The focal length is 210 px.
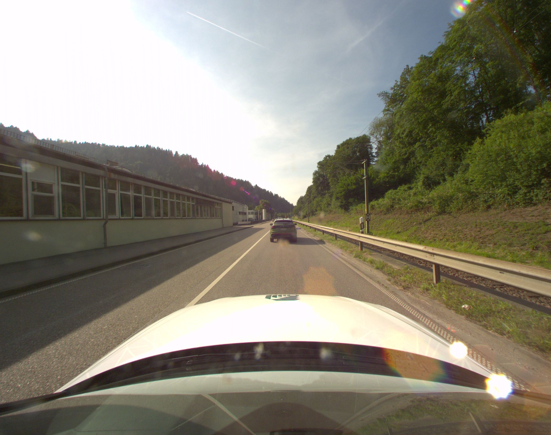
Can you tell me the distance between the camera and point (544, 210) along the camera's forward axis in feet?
36.2

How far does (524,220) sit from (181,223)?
2304cm

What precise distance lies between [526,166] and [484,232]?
433cm

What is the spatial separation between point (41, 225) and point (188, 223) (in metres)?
12.0

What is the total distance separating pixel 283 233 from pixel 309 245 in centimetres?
180

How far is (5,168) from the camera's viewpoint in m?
7.20

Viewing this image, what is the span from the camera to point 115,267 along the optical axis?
646 centimetres

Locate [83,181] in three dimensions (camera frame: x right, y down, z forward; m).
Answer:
(-8.90, -1.55, 9.36)

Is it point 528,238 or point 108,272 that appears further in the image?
point 528,238

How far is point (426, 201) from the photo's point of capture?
20.4 meters

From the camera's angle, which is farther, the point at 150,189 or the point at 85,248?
the point at 150,189

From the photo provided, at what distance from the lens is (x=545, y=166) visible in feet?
38.0

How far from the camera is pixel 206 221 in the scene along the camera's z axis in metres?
24.3

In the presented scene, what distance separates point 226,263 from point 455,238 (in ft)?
47.4

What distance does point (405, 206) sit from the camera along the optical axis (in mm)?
24404

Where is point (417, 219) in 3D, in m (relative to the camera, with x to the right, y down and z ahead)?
(13.91, 0.32, 20.70)

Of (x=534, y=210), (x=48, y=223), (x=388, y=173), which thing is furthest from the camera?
(x=388, y=173)

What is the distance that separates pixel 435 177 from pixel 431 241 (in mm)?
17814

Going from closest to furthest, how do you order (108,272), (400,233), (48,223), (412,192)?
(108,272)
(48,223)
(400,233)
(412,192)

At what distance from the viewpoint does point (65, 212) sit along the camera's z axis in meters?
8.63

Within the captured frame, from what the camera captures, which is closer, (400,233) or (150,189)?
(150,189)

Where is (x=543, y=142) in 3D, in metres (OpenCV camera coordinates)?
(14.11, -3.91, 11.02)

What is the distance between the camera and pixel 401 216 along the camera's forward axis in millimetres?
24338
